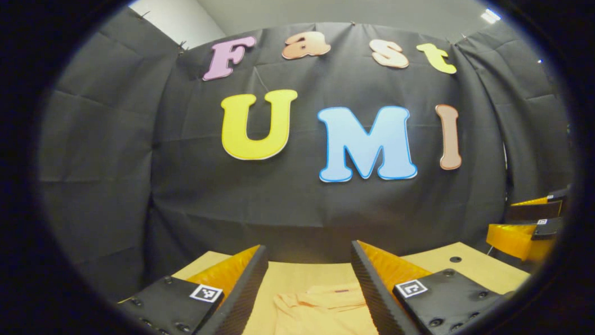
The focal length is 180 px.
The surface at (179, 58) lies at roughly 79 centimeters from the camera.
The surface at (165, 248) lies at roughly 73 centimeters from the camera.
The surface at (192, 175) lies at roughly 72 centimeters from the camera.
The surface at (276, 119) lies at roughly 69 centimeters from the camera.
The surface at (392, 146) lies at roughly 61 centimeters from the camera.
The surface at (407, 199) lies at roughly 60 centimeters from the camera.
